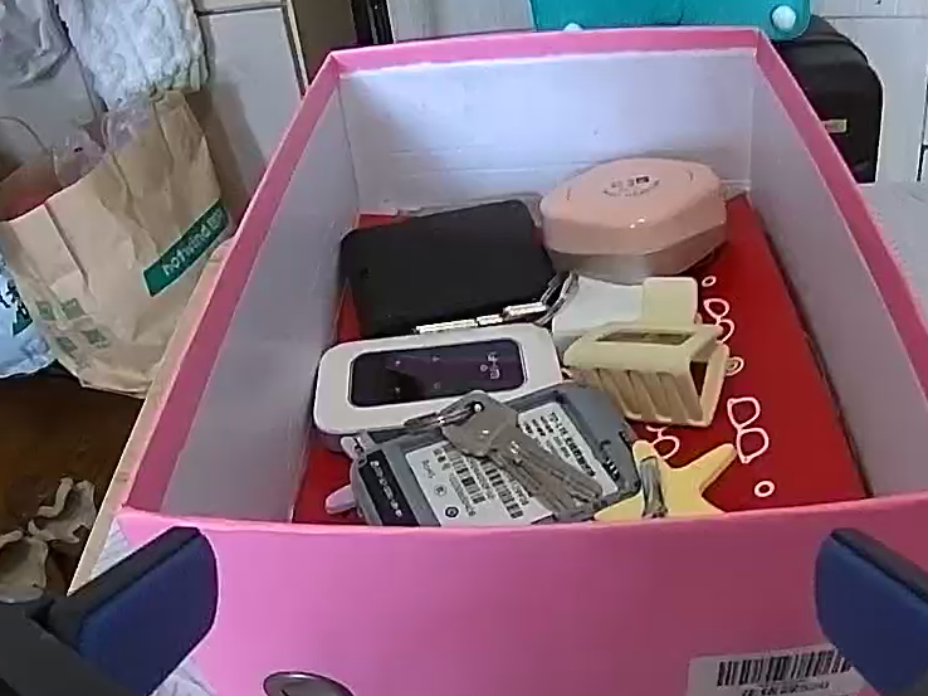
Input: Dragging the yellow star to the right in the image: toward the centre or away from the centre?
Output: Away from the centre
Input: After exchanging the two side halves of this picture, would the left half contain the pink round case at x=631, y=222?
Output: Yes
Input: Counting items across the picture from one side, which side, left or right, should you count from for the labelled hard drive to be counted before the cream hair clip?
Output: Left
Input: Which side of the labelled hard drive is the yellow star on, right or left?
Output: Right
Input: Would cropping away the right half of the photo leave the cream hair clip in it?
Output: No
